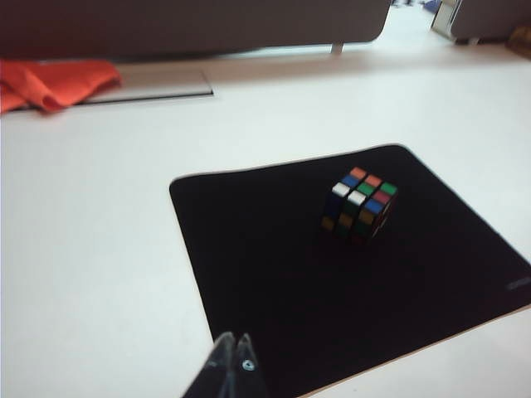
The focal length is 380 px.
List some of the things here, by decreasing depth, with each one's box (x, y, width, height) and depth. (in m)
1. red cloth: [0, 60, 121, 53]; 0.585 m
2. rubik's cube: [321, 167, 76, 76]; 0.393 m
3. black mouse pad: [170, 145, 361, 252]; 0.361 m

